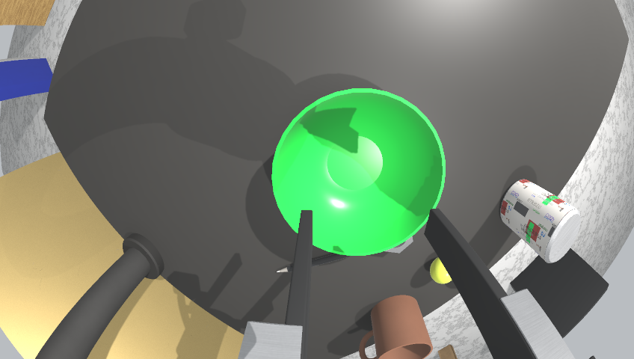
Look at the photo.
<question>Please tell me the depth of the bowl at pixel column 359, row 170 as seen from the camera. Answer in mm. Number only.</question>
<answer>243</answer>
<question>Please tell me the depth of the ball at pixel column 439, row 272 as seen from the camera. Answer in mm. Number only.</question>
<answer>254</answer>
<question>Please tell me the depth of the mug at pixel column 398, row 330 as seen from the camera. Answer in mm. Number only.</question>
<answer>251</answer>
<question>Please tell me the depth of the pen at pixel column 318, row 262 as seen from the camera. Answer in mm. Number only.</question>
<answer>282</answer>
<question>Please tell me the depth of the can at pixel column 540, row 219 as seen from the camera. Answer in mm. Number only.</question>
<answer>171</answer>
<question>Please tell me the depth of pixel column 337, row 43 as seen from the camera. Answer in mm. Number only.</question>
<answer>203</answer>
